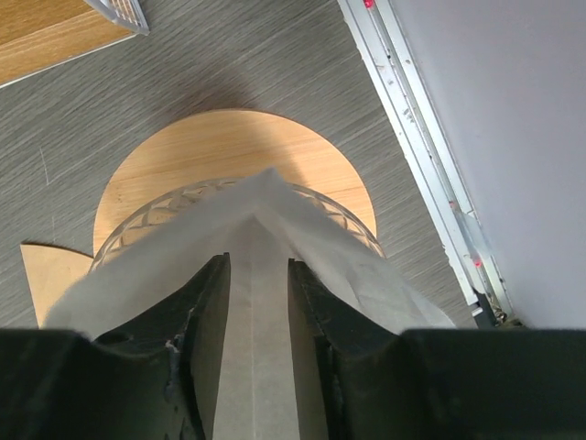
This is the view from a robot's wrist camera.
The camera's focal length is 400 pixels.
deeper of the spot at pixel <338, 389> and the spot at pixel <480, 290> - The spot at pixel <480, 290>.
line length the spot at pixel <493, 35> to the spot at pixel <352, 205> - 0.15 metres.
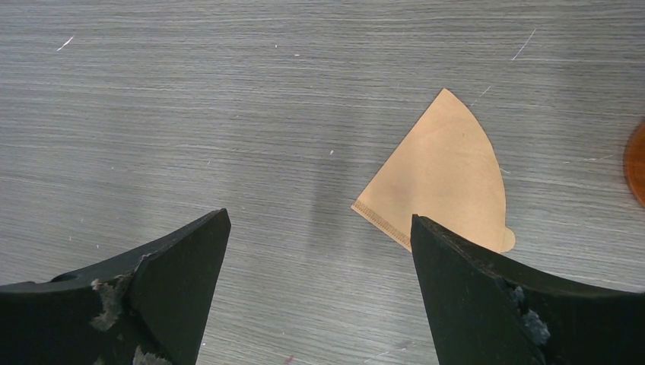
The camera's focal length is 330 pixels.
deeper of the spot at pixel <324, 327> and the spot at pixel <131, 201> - The spot at pixel <131, 201>.
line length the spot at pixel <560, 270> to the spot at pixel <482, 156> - 0.10 metres.
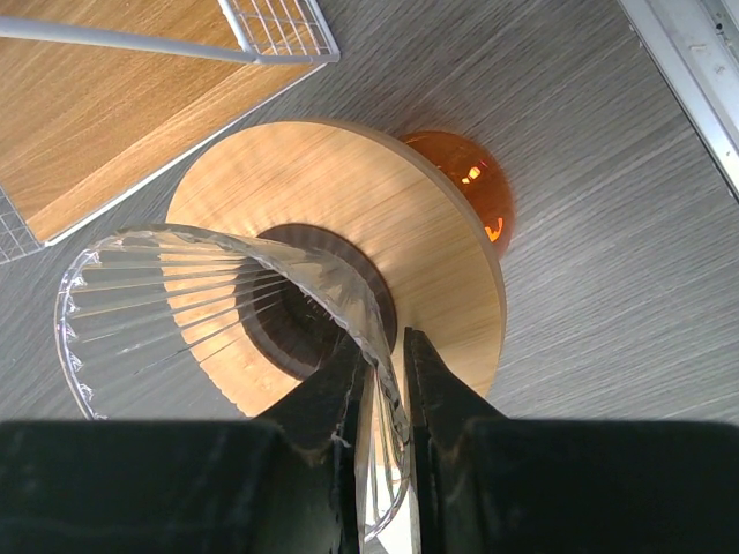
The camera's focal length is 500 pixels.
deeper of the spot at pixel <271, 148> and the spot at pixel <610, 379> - The spot at pixel <610, 379>.
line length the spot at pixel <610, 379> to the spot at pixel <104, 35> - 0.29 metres.
